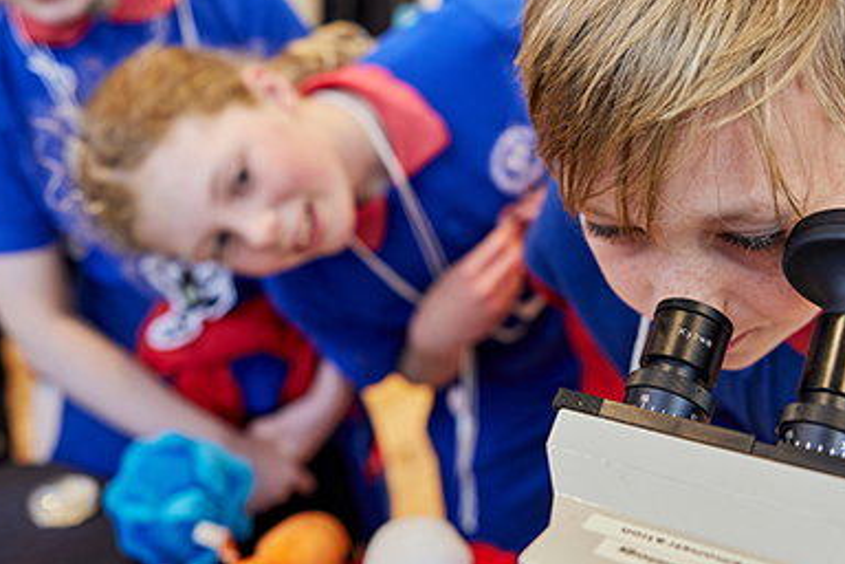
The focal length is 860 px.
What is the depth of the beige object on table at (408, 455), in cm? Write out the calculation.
Edges: (394, 373), (407, 516)
Real span ~ 32.7 cm
Span in pixels = sqrt((407 - 394)**2 + (516 - 373)**2) = 144 px
Distance = focal length * real span / span in pixels = 860 * 32.7 / 144 = 195.3 cm
